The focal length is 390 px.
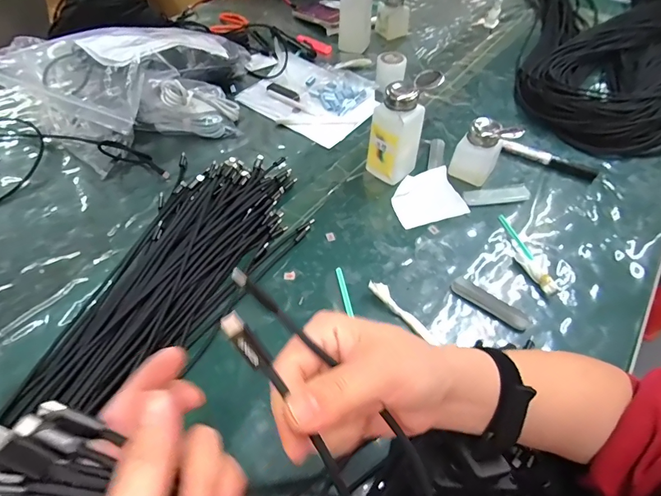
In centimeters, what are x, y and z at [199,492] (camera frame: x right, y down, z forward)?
(-5.8, 10.8, 17.1)

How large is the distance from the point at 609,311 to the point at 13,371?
0.620 meters

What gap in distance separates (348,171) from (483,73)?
0.390m

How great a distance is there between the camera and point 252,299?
1.386 ft

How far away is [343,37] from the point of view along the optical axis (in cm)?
77.6

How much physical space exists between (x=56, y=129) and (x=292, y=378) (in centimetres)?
62.9

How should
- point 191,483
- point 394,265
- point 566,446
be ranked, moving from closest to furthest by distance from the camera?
point 191,483, point 566,446, point 394,265

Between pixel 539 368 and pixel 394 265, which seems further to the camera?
pixel 394 265

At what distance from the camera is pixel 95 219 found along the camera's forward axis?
0.497 meters

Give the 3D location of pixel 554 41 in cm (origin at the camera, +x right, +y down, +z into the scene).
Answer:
(47.7, -43.9, 82.4)

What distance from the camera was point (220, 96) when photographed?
2.153 ft

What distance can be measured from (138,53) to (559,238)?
61.3 centimetres

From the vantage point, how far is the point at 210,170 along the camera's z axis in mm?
543

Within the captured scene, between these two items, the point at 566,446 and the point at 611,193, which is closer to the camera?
the point at 566,446

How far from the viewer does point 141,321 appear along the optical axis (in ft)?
1.227

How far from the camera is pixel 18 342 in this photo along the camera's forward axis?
1.310ft

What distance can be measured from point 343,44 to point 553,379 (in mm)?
727

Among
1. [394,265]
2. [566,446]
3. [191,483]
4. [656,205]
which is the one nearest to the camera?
[191,483]

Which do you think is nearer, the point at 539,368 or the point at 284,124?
the point at 539,368

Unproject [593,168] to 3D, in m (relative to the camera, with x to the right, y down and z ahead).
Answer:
(0.388, -0.117, 0.570)

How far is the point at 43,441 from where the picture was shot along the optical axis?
0.163 metres

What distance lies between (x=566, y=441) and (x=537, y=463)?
1.75 inches

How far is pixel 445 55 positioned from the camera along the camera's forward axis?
2.566ft
